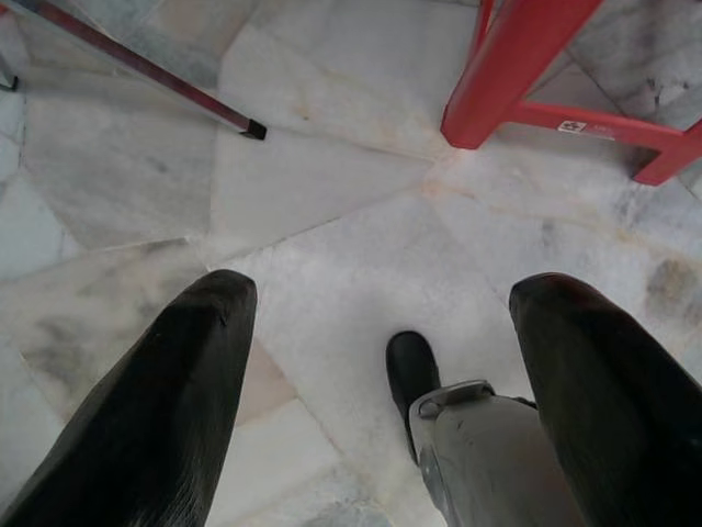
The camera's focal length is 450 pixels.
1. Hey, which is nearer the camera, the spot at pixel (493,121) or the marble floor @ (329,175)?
The spot at pixel (493,121)
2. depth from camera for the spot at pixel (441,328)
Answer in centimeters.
64.9 centimeters
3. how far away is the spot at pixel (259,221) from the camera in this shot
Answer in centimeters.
67.0 centimeters
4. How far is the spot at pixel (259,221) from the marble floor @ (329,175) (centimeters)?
12.6 centimeters
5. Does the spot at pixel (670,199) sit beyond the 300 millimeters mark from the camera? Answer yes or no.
Yes
